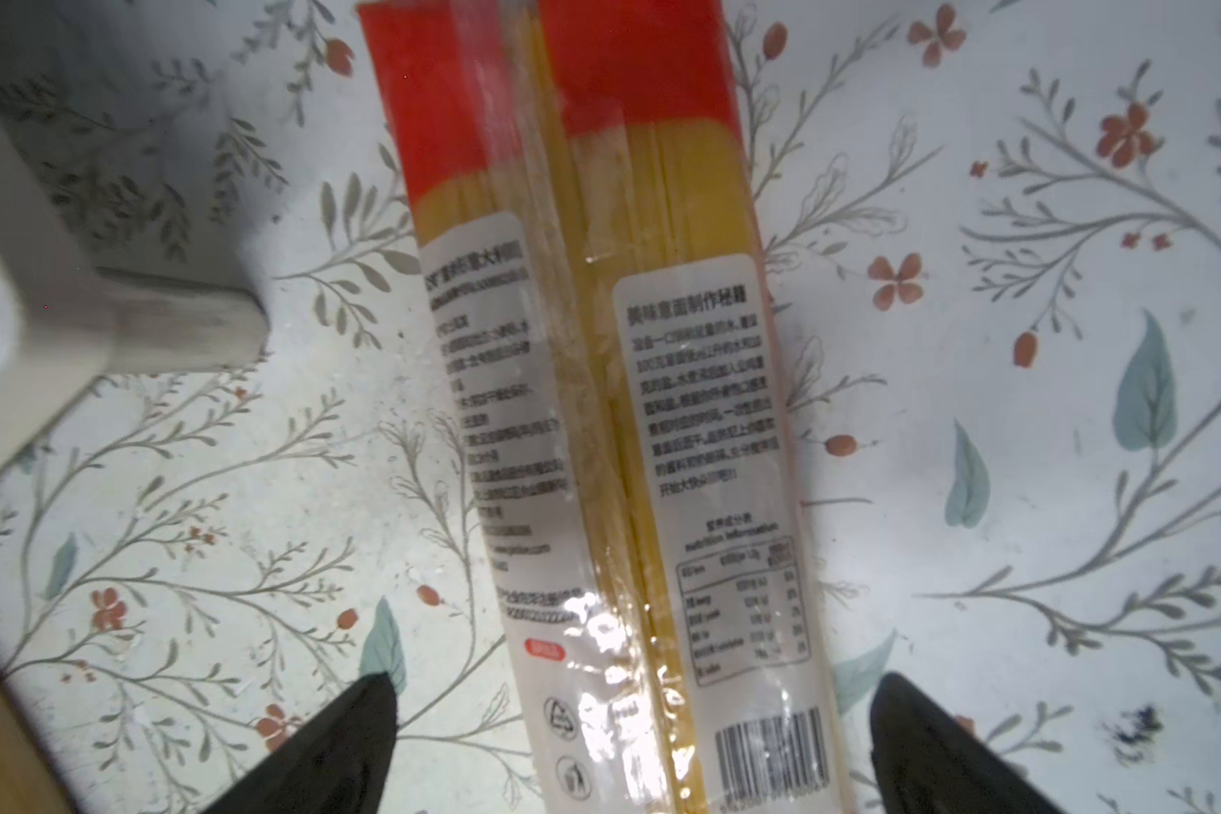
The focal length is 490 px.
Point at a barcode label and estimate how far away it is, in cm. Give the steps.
Pixel: (769, 751)
Edge pixels: (720, 770), (824, 748)
Size in the image = sqrt((824 - 720)^2 + (770 - 748)^2) = 106 px
Physical size ≈ 2.6 cm
Depth = focal length * physical size / size in the image = 490 * 2.6 / 106 = 12.0 cm
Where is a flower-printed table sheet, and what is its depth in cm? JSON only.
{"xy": [1054, 185], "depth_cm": 11.8}
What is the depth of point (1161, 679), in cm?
12.7
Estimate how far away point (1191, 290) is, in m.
0.117
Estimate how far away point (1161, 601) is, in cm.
12.5
